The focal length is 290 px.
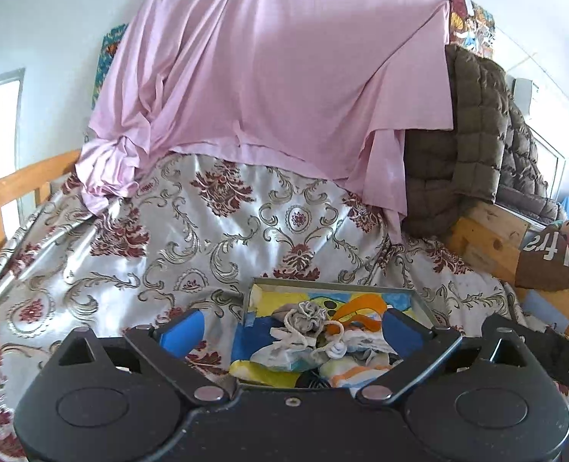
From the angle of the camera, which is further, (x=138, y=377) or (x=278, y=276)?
(x=278, y=276)

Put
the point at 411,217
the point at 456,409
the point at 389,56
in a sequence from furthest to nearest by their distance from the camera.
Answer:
the point at 389,56, the point at 411,217, the point at 456,409

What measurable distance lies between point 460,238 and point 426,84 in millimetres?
485

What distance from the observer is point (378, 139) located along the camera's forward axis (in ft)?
2.576

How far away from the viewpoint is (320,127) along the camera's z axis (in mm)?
1001

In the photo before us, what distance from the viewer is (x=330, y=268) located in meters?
0.622

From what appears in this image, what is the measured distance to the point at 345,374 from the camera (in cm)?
32.5

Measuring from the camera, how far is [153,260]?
0.507 m

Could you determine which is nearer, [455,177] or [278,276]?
[278,276]

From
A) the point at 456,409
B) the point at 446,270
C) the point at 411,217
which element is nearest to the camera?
the point at 456,409

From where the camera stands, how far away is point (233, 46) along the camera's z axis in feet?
2.808

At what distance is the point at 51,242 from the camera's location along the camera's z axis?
374mm

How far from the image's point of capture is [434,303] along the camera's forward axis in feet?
1.834

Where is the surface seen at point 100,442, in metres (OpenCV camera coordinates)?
(-0.037, 0.041, 0.036)

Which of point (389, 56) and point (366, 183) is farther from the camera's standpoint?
point (389, 56)

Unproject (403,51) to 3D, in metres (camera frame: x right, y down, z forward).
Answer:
(0.425, -0.658, 0.821)

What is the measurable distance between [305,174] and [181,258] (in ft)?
1.412

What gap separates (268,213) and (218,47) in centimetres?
69.0

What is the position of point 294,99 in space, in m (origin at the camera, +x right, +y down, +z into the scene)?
(0.034, -0.479, 0.958)

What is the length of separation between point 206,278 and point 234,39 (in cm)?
84.8

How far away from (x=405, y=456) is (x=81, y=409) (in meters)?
0.070

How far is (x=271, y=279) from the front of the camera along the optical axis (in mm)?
546

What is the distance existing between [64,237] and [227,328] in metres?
0.343
